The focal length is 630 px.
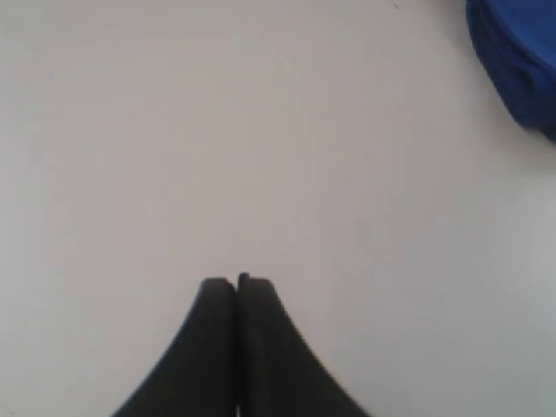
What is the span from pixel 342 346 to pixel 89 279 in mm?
105

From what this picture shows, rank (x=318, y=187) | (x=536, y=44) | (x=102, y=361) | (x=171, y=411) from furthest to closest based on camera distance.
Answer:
1. (x=536, y=44)
2. (x=318, y=187)
3. (x=102, y=361)
4. (x=171, y=411)

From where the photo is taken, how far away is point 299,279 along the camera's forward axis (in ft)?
0.86

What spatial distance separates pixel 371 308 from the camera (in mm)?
256

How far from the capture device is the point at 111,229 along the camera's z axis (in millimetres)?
275

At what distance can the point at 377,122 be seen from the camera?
12.69 inches

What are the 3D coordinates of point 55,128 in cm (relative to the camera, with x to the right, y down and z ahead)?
(-11.3, -4.1, 31.4)

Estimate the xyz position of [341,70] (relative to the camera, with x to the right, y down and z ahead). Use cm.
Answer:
(3.5, -7.6, 34.9)

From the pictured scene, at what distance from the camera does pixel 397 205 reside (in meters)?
0.29

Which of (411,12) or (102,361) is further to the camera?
(411,12)

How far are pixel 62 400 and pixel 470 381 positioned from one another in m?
0.14

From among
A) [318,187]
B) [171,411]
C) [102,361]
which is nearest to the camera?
[171,411]

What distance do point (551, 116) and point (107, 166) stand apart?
213 mm

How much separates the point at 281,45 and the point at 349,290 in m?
0.17

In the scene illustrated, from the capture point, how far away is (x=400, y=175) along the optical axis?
30.0 centimetres

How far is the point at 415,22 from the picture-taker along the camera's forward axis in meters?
0.38

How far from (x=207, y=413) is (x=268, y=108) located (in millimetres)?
263

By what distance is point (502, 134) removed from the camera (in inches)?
12.66

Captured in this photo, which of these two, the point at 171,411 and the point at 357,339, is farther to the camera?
the point at 357,339

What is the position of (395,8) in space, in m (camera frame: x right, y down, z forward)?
(0.072, -0.123, 0.388)

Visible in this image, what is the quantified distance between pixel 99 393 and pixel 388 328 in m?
0.11

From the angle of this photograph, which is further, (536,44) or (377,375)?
(536,44)

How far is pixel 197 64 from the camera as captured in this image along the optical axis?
1.148 feet
